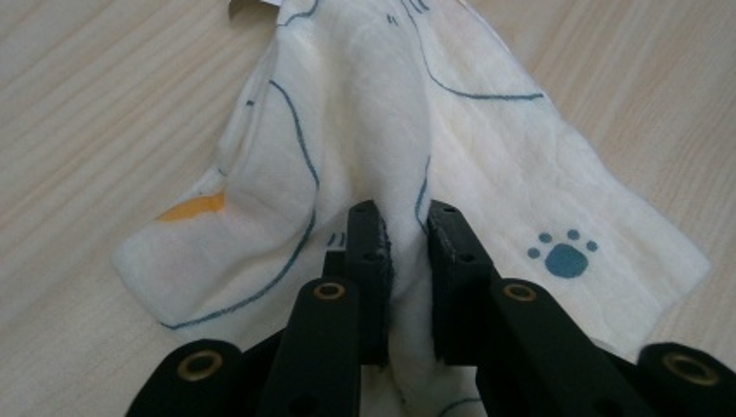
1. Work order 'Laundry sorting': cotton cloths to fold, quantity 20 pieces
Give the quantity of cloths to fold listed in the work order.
20 pieces
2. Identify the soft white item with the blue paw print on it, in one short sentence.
It is a printed cloth.
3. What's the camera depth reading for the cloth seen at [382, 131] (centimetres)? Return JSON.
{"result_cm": 9.5}
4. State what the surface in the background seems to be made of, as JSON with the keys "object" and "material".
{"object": "background surface", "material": "wood or wood-look laminate"}
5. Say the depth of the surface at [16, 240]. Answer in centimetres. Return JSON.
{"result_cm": 11.0}
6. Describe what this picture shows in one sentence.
A black two-fingered gripper is pinching a white cloth with blue lines and a paw print over a pale wood-grain surface.
